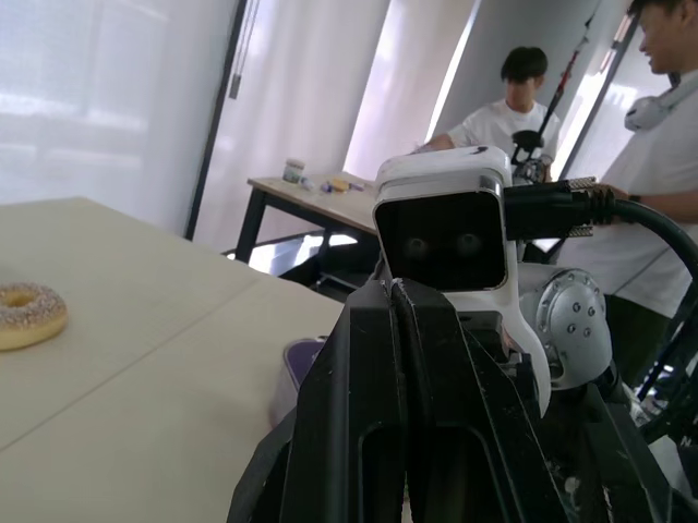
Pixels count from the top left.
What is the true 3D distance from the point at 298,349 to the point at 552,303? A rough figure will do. It comes to 25cm.
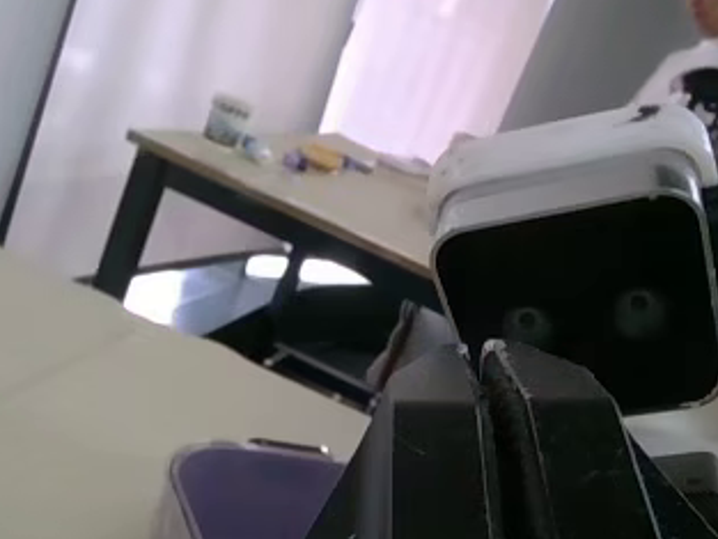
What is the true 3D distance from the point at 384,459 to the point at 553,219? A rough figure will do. It comes to 8cm.
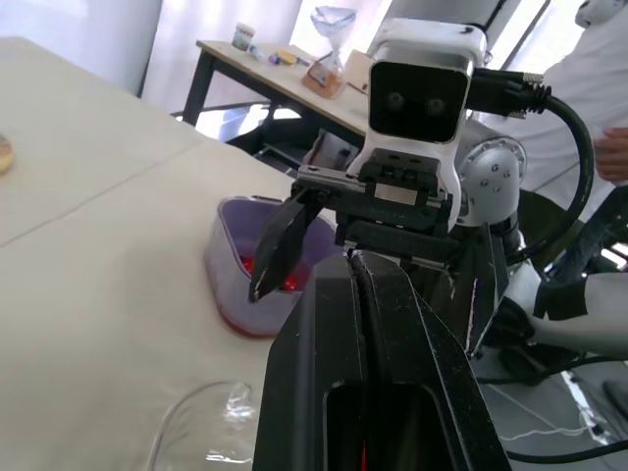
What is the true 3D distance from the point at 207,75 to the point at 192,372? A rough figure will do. It comes to 114cm.
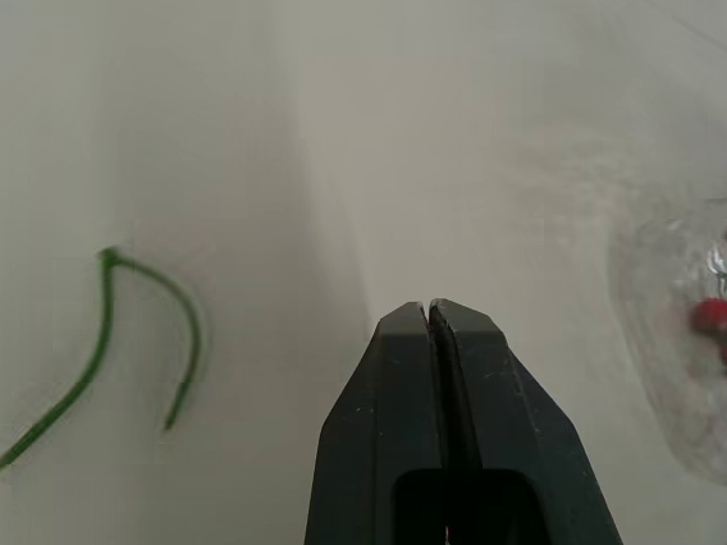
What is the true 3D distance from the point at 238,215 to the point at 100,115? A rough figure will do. It comes to 4cm.
